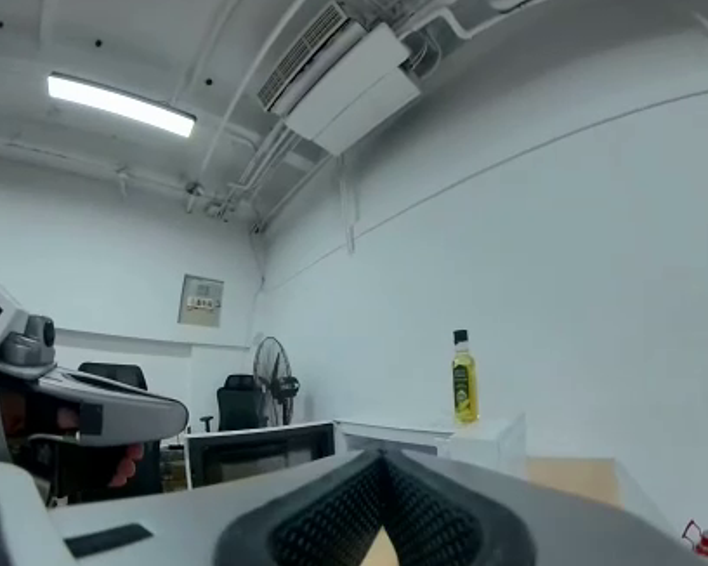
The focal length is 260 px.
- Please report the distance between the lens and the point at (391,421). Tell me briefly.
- The point at (391,421) has a depth from the camera of 57 centimeters.
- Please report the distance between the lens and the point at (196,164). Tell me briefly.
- The point at (196,164) has a depth from the camera of 252 centimeters.
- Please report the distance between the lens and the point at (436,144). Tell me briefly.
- The point at (436,144) has a depth from the camera of 157 centimeters.
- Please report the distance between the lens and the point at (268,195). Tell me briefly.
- The point at (268,195) has a depth from the camera of 294 centimeters.
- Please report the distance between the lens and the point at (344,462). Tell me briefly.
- The point at (344,462) has a depth from the camera of 9 centimeters.
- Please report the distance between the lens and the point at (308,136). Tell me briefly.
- The point at (308,136) has a depth from the camera of 190 centimeters.
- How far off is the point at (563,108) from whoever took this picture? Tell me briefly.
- The point at (563,108) has a depth from the camera of 97 centimeters.
